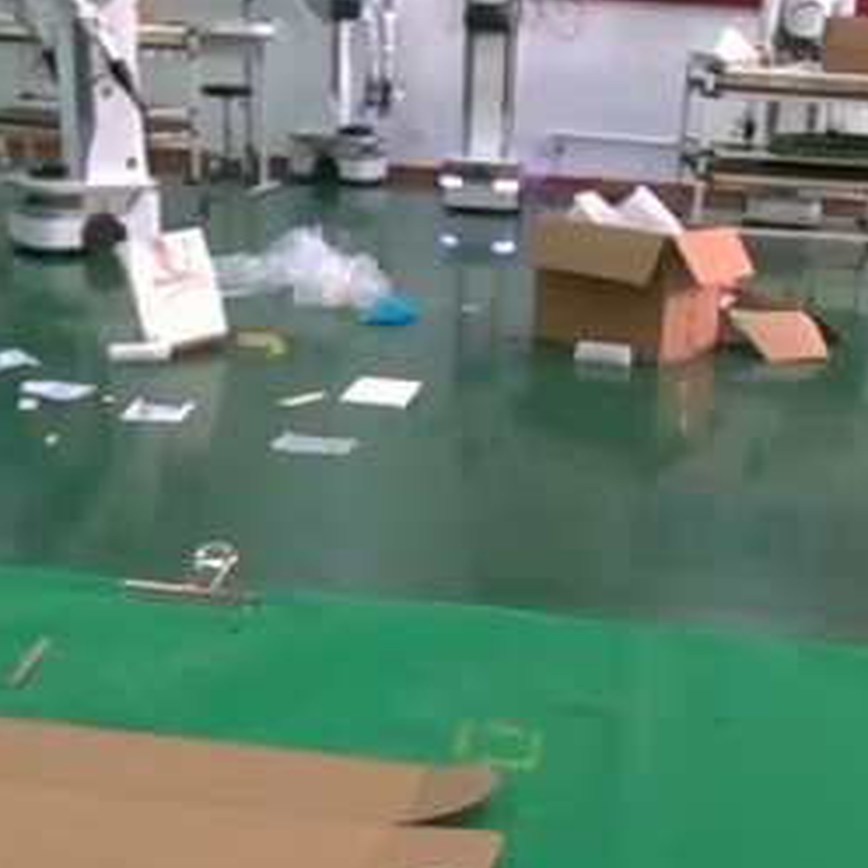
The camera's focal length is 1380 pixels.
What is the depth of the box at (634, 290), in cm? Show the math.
Actual size ≈ 55.2 cm
Opposite edges: (538, 283), (719, 298)
Apparent size = √((719 - 538)² + (298 - 283)²) = 182 px
Distance = focal length · actual size / apparent size = 1380 · 55.2 / 182 = 418.5 cm
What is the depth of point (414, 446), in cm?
335.0
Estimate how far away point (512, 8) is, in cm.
537.4
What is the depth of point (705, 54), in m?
5.364
